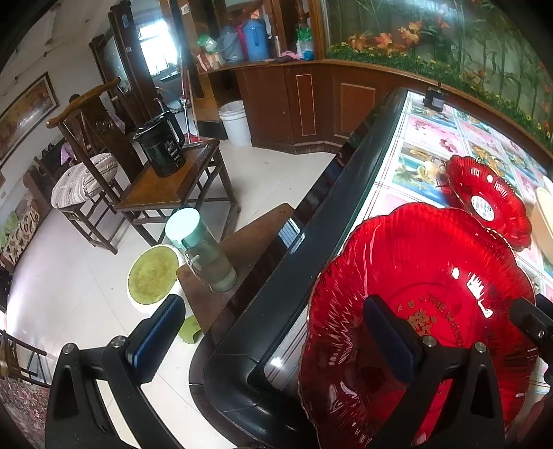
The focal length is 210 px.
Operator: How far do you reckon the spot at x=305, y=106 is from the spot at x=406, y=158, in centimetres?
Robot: 127.6
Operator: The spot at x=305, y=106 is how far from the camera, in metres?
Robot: 1.263
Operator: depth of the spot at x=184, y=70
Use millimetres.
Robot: 1381
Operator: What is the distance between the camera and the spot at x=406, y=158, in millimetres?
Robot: 244
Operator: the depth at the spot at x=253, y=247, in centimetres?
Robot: 50.7
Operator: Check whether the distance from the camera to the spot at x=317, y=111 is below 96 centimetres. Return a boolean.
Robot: false
